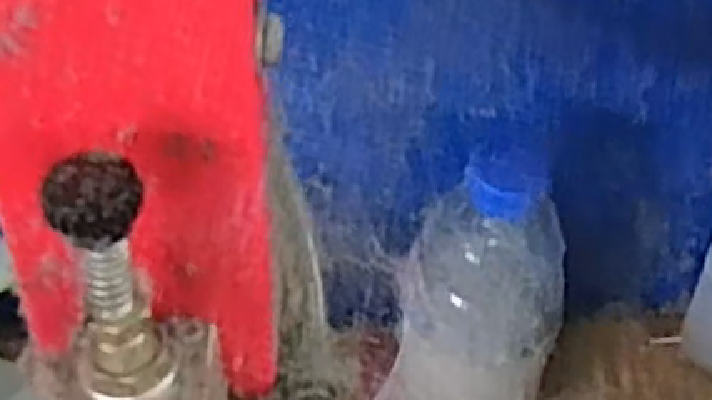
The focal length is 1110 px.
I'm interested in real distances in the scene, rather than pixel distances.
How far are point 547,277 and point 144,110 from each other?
36.4 cm

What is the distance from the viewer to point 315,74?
579mm

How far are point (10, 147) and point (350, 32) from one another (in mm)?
344

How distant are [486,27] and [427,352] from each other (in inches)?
6.79

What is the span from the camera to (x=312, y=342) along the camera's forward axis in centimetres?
29.6

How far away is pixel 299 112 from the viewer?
59.5 cm

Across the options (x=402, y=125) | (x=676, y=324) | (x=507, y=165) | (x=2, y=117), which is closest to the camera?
(x=2, y=117)

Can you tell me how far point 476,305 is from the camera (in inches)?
21.88

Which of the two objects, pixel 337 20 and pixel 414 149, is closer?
pixel 337 20

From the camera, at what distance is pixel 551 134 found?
60.9 centimetres

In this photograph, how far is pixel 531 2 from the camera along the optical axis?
1.824 ft

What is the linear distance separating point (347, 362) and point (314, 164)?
0.130 meters

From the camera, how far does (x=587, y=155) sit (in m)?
0.624

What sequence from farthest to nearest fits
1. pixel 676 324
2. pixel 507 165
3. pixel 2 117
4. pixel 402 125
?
pixel 676 324
pixel 402 125
pixel 507 165
pixel 2 117

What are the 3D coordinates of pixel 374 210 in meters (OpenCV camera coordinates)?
(0.011, 0.006, 0.639)

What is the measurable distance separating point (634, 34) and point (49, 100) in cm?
40.6

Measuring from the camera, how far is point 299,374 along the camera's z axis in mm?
292

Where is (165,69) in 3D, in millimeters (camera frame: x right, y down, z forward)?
(-38, -26, 221)

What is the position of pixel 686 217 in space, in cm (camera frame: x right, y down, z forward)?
(19.7, 1.1, 65.1)

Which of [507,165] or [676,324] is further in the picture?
[676,324]

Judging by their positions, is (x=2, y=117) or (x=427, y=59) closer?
(x=2, y=117)

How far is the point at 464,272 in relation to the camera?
553 millimetres

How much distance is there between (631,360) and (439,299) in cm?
16.7
